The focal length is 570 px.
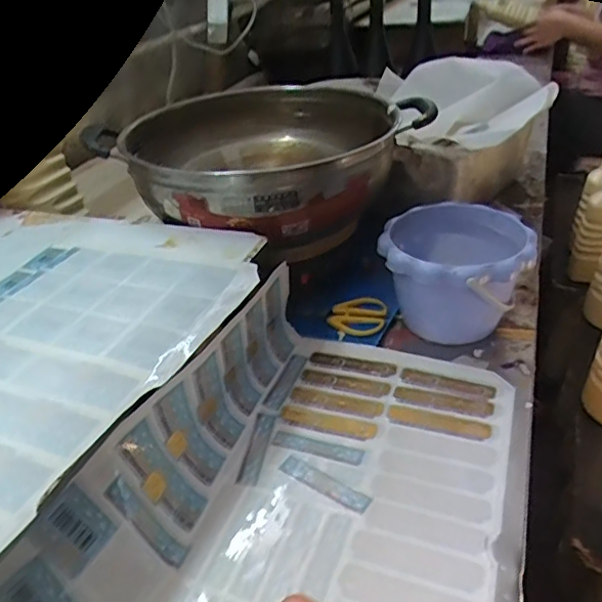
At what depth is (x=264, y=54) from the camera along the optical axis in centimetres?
165.2

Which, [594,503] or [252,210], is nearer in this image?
[252,210]

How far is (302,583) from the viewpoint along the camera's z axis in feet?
1.360

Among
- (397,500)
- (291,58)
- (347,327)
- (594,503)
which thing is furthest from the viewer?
(291,58)

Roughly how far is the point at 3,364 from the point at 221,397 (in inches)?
7.18

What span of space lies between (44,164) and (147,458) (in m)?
0.429

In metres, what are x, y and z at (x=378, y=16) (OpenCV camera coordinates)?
(0.150, -0.552, 1.106)

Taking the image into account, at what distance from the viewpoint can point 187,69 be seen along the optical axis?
1.233 meters

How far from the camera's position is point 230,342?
20.39 inches

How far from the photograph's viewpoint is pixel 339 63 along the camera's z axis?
3.903 ft

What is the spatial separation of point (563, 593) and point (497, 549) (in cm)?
73.7

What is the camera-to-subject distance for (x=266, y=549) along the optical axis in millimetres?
437

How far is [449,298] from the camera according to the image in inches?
22.33

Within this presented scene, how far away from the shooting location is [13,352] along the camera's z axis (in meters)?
0.453

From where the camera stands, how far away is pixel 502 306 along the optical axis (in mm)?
568

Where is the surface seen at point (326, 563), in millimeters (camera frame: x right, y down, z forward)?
(19, 195, 424)

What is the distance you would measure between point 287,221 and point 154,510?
0.993ft

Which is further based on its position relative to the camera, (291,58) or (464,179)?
(291,58)

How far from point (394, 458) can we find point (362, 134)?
0.406m

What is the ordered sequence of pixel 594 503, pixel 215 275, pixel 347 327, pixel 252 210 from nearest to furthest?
pixel 215 275
pixel 252 210
pixel 347 327
pixel 594 503

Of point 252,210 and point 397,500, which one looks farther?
point 252,210

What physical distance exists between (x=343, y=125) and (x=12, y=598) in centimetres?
60.2

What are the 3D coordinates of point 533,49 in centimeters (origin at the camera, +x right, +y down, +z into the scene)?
(69.5, -75.0, 170.1)
